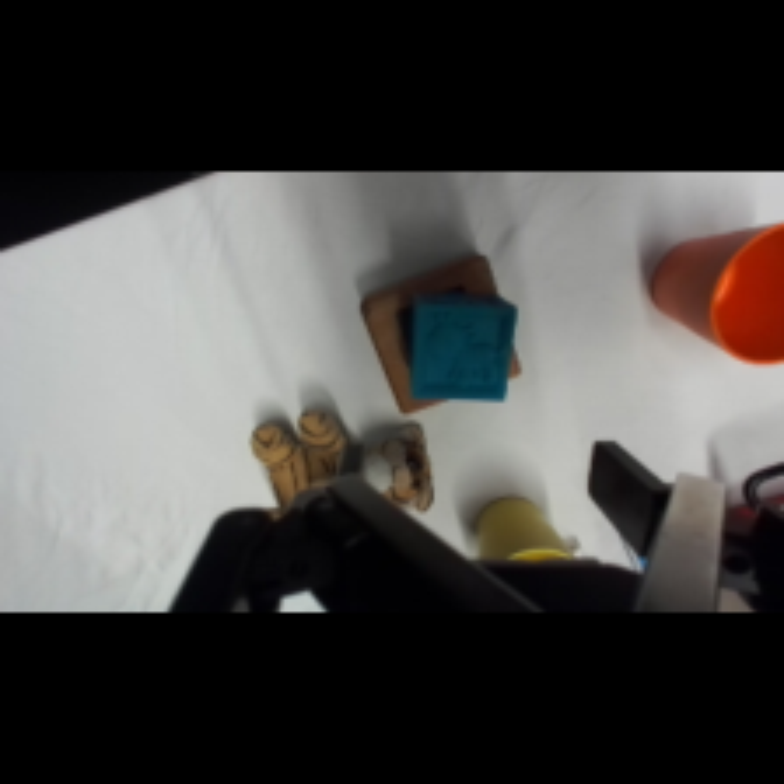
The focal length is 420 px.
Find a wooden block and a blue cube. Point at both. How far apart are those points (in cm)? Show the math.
Wooden block: at (383, 313), depth ≈ 27.4 cm
Blue cube: at (463, 344), depth ≈ 23.9 cm
Difference across the image ≈ 5.3 cm
Depth difference = 27.4 - 23.9 = 3.5 cm
Distance = √(difference across the image² + depth difference²) = √(5.3² + 3.5²) = 6.4 cm
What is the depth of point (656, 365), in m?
0.32
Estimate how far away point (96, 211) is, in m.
0.29
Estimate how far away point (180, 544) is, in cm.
38.2
